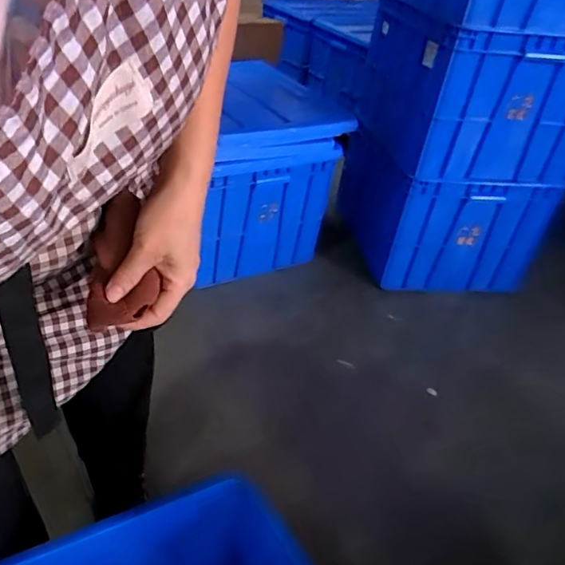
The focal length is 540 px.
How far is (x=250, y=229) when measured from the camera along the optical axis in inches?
62.83

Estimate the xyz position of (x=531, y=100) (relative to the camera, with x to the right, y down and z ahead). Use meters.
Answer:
(0.629, -0.465, 1.477)

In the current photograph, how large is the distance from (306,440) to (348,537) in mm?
224

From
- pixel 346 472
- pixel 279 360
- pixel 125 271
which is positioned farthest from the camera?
pixel 279 360

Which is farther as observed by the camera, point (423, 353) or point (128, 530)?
point (423, 353)

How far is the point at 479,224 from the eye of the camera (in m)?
1.662

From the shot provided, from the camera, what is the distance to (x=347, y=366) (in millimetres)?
1419

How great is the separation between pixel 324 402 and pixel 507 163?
83.3cm

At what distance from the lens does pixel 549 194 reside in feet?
5.514

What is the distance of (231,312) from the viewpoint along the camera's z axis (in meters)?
1.591

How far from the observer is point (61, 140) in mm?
228

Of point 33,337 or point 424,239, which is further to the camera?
point 424,239

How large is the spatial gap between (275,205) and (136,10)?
135.2 centimetres

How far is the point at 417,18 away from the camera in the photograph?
1465 millimetres

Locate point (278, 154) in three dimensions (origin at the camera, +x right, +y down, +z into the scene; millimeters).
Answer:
(-19, -379, 1619)

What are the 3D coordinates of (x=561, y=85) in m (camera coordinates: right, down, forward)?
(0.695, -0.496, 1.468)

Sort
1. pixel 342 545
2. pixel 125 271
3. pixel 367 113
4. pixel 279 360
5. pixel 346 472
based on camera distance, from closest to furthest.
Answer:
pixel 125 271, pixel 342 545, pixel 346 472, pixel 279 360, pixel 367 113

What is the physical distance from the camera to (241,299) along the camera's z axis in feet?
5.359

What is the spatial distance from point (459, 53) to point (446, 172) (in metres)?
0.308

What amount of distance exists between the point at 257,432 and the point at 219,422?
0.103m

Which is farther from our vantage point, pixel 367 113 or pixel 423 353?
pixel 367 113

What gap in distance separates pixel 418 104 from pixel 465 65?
15.2cm

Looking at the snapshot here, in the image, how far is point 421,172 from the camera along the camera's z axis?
1.521m
